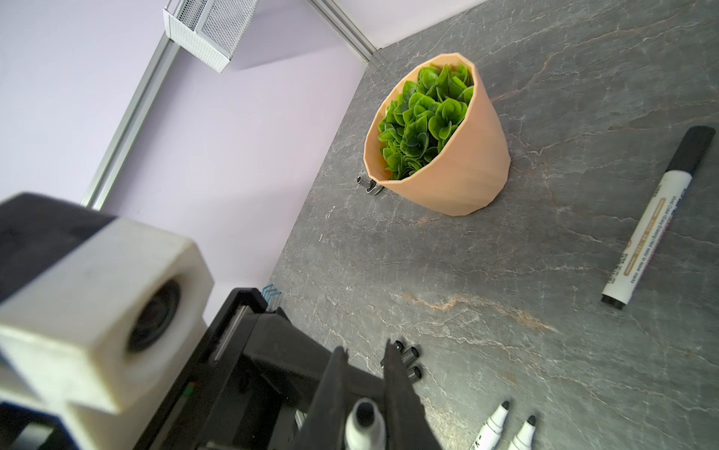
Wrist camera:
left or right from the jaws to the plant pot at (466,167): right
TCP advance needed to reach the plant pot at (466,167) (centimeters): 16.1
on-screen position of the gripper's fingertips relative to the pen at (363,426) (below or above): above
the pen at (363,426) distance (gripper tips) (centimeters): 2.6
